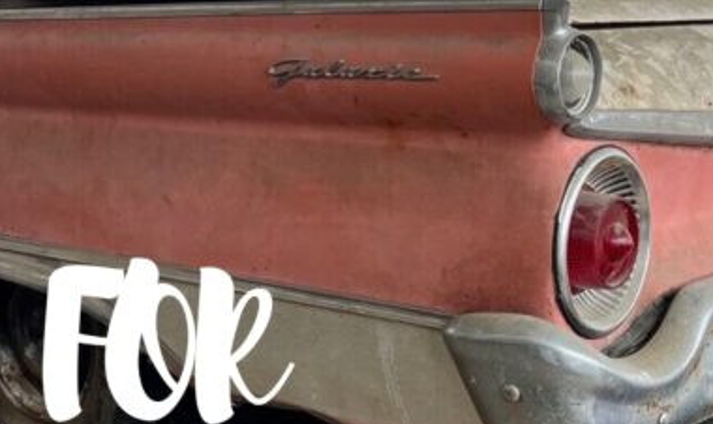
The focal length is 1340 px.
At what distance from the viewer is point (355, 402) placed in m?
2.15

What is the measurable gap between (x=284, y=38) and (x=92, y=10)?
0.48 metres

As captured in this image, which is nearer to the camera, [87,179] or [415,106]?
[415,106]

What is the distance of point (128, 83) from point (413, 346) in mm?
706

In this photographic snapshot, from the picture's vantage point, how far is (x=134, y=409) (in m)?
2.53

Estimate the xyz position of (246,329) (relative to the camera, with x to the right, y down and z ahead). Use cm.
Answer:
(-19, 20, 227)

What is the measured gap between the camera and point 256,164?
7.31 feet

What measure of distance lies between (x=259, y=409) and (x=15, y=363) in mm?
616

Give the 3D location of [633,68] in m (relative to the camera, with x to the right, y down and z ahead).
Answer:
(0.44, -0.23, 2.20)

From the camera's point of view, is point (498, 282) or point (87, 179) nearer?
point (498, 282)

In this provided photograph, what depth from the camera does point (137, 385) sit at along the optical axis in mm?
2537

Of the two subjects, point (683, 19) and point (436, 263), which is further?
point (683, 19)

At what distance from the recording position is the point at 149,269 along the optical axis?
239cm

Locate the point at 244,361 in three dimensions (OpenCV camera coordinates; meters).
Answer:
(-0.19, 0.25, 2.27)

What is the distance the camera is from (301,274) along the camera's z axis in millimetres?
2203

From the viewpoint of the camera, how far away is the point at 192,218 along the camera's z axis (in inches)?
91.6

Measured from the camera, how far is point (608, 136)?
205 cm

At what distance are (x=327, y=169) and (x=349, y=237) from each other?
0.11 meters

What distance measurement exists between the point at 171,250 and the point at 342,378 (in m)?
0.42

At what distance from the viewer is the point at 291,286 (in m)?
2.22

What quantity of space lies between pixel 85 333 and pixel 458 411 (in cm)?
98
